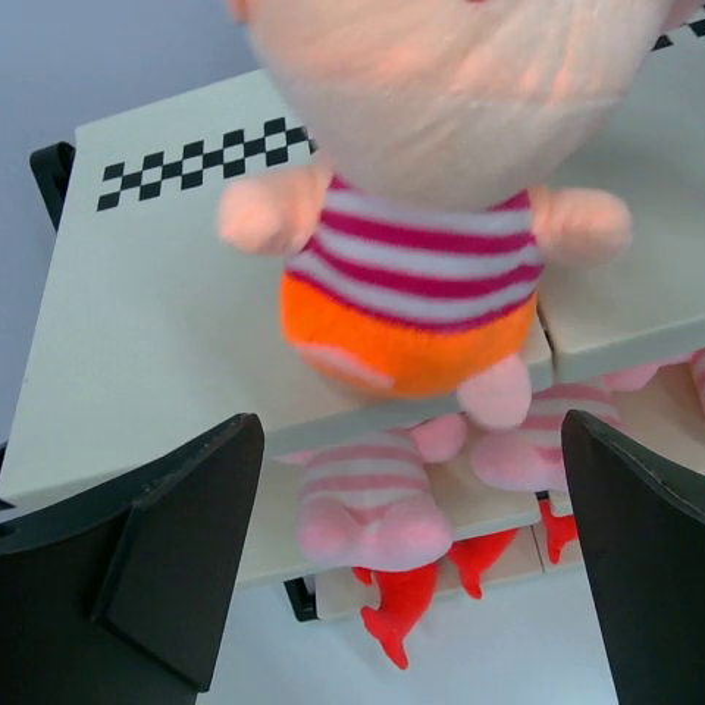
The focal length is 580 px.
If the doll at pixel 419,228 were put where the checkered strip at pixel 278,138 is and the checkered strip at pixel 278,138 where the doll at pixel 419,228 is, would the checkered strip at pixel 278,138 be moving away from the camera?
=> no
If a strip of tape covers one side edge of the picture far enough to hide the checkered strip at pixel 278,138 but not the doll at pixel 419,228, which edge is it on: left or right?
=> left
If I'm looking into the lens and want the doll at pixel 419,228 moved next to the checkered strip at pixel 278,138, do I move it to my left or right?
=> right
